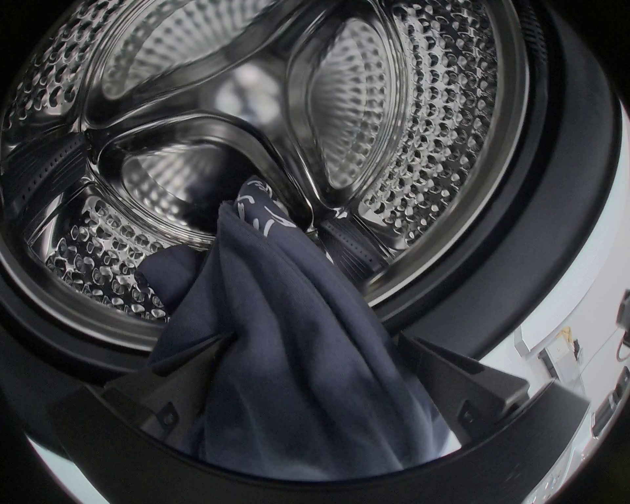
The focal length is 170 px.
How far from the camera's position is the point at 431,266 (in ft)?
0.378

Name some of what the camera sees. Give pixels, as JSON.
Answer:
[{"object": "steel drum", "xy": [368, 131]}, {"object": "garment", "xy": [308, 394]}]

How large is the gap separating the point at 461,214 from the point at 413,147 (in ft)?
0.499

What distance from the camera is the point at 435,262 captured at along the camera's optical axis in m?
0.114

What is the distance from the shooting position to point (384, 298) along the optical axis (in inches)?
4.85

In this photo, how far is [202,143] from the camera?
17.4 centimetres

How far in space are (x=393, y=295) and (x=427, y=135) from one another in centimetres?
21.6

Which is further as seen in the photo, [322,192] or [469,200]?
[322,192]

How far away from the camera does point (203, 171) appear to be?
199 mm

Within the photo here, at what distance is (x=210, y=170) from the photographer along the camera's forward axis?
0.202 metres

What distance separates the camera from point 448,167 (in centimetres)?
16.1

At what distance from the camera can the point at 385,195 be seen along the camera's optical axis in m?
0.246

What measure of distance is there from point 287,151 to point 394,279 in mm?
212

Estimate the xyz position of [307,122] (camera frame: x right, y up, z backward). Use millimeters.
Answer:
(-9, 173, -196)

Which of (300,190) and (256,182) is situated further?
(300,190)

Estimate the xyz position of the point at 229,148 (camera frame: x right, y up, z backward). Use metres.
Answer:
(-0.113, 0.137, -0.191)

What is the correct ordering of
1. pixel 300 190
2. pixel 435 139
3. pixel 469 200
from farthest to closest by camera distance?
1. pixel 300 190
2. pixel 435 139
3. pixel 469 200
